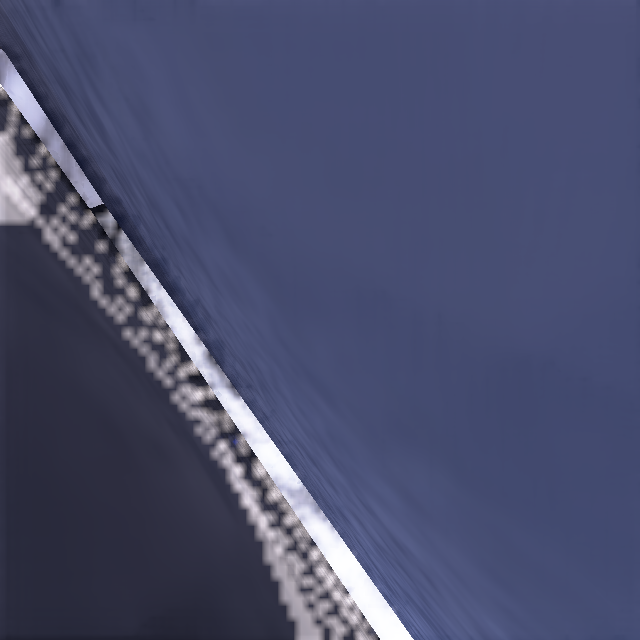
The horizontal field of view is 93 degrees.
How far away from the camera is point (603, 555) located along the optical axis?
6.9 cm

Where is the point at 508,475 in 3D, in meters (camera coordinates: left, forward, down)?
(-0.051, 0.081, 0.042)

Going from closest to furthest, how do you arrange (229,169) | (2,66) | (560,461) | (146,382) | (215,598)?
1. (560,461)
2. (215,598)
3. (229,169)
4. (146,382)
5. (2,66)

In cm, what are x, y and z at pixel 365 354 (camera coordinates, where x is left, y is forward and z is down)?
(-1.7, 11.0, 1.3)

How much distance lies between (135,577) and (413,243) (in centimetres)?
8.8

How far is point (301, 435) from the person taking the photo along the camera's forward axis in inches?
15.11

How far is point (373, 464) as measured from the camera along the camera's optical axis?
0.184m

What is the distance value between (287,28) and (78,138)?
2.655 feet

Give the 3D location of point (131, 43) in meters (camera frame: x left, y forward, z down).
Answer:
(0.078, 0.124, -0.114)

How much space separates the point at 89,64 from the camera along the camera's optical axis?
20.1cm

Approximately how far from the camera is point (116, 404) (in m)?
0.113

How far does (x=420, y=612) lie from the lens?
0.410 meters

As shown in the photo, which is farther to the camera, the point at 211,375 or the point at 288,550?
the point at 211,375

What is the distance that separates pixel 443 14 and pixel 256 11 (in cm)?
4.5

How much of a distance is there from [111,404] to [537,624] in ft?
0.610

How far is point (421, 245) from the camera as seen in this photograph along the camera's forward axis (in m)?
0.062

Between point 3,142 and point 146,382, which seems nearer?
point 146,382

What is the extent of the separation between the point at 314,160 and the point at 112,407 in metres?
0.107

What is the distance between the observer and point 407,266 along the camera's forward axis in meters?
0.068

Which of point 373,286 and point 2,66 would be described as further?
point 2,66

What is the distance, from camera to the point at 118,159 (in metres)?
0.333

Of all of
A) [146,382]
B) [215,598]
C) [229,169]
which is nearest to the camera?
[215,598]

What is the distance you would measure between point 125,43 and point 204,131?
0.063 m
